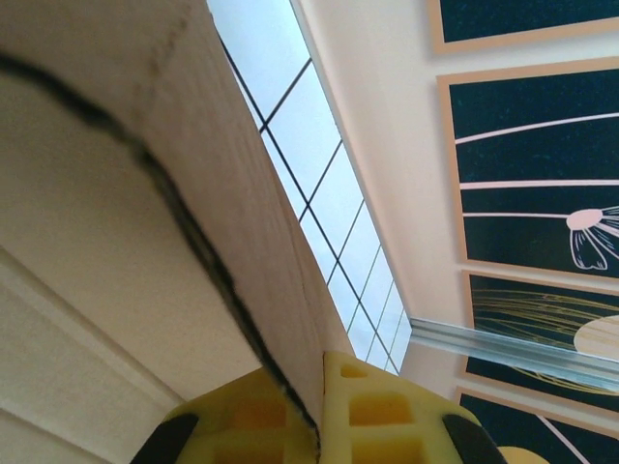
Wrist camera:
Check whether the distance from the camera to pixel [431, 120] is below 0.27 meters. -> no
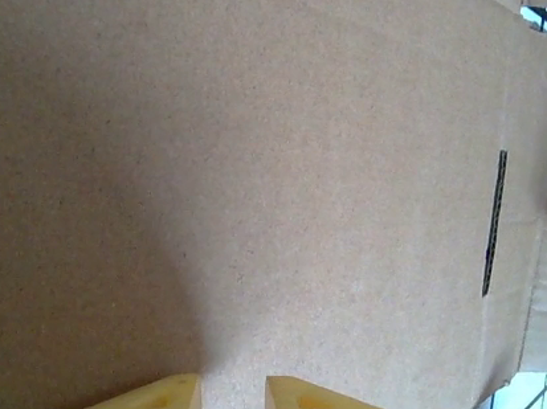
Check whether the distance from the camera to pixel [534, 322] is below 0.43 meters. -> yes
